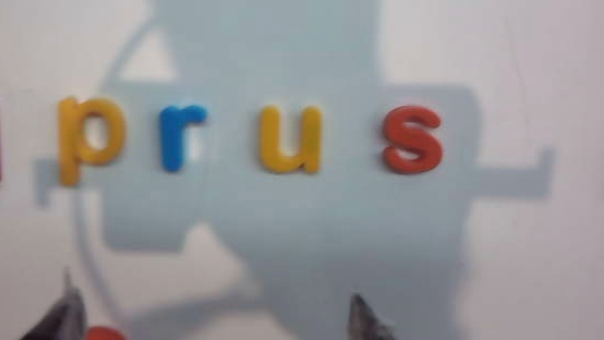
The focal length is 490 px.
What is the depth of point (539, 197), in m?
0.180
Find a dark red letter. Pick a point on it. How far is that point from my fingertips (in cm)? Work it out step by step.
Where the fingertips would meet: pixel (215, 303), depth ~ 9.6 cm
Dark red letter: pixel (409, 138), depth ~ 17.3 cm
Forward = object depth - fingertip depth = 17.3 - 9.6 = 7.7 cm
Right of the fingertips ~ 6.0 cm
Down from the fingertips ~ -2.7 cm
Straight-line distance = sqrt(forward**2 + right**2 + down**2) = sqrt(7.7**2 + 6.0**2 + (-2.7)**2) = 10.1 cm
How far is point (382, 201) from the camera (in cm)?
18.2
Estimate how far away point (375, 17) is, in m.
0.172
